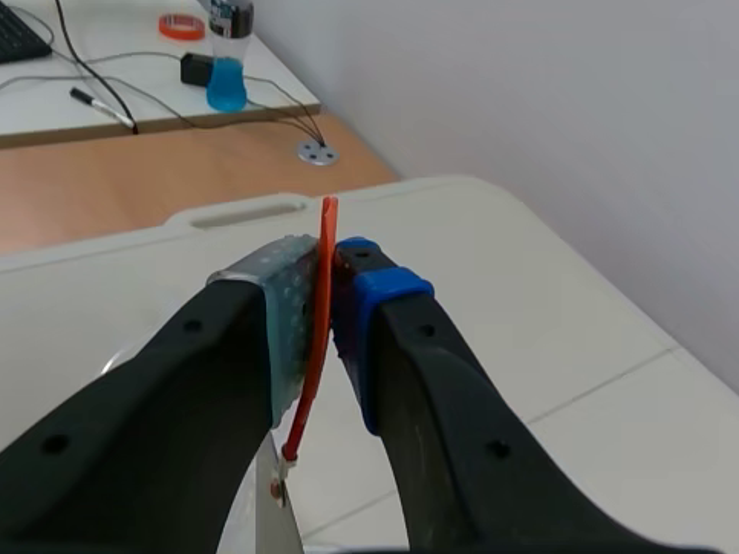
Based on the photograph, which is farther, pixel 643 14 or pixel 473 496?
pixel 643 14

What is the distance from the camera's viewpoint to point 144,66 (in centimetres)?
108.7

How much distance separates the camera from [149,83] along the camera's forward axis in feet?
3.438

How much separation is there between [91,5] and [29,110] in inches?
17.64

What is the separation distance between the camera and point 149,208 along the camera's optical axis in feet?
2.730

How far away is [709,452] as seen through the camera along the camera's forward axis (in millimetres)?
424

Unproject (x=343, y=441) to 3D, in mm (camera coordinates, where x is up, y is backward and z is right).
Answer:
(-103, -381, -16)

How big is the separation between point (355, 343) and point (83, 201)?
0.813 m

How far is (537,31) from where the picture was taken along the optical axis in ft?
2.313

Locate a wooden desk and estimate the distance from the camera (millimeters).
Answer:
[57, 176], 840 millimeters

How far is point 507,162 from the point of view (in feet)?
2.632

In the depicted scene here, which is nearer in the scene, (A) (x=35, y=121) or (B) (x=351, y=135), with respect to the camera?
(A) (x=35, y=121)

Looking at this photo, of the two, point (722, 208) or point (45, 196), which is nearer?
point (722, 208)

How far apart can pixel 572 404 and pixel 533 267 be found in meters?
0.151

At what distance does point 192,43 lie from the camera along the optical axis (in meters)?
1.195

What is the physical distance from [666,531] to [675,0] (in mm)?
485

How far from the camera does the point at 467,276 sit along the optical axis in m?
0.519

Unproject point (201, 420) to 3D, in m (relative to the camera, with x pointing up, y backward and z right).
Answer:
(-0.020, -0.084, -0.023)
